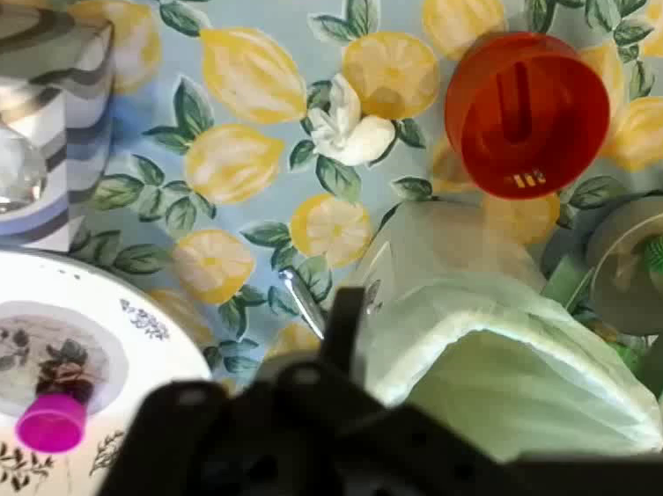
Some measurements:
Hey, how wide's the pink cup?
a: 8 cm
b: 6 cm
b
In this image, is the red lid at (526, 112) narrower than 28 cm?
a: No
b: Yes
b
